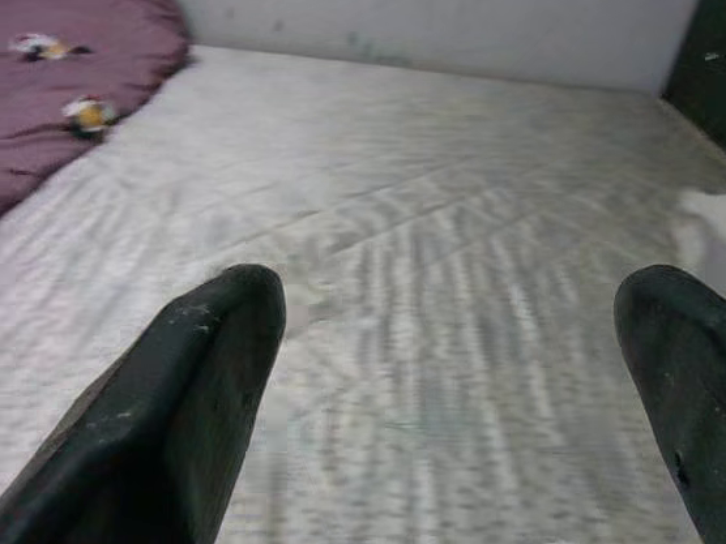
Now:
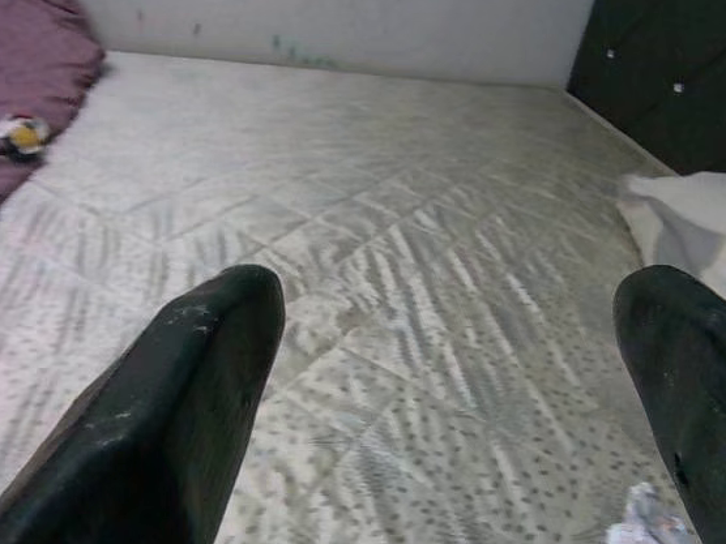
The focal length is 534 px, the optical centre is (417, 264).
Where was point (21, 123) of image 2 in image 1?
[90, 104]
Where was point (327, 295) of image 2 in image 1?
[307, 286]
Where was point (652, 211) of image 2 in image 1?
[696, 231]
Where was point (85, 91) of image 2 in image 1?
[162, 80]
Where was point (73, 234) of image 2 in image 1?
[104, 205]
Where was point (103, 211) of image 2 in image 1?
[137, 187]
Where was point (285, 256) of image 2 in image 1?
[281, 244]
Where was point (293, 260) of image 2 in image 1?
[287, 248]
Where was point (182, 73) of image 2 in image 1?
[256, 66]
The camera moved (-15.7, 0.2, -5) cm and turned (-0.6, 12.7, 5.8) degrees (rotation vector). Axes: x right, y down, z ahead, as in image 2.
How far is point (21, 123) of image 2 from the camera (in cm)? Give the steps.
Match in image 1: (90, 104)
Lens distortion: small
With the camera's turn undone = (90, 104) rotated by (0.6, -12.7, -5.8) degrees = (-123, 114)
Shift in x = -123 - 21 = -144 px
Pixels from centre = -123 - 417 = -540 px
Depth = (focal length × move right - pixels from centre × move ahead) / shift = (534 × (-15.7) - (-540) × (-5)) / (-144) = (-8383.8 - 2700) / (-144) = -11083.8 / (-144) = 77.0 cm
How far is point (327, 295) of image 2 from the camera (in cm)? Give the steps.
Match in image 1: (307, 286)
Lens distortion: small
With the camera's turn undone = (307, 286) rotated by (0.6, -12.7, -5.8) degrees = (179, 300)
Shift in x = 179 - 327 = -148 px
Pixels from centre = 179 - 417 = -238 px
Depth = (focal length × move right - pixels from centre × move ahead) / shift = (534 × (-15.7) - (-238) × (-5)) / (-148) = (-8383.8 - 1190) / (-148) = -9573.8 / (-148) = 64.7 cm
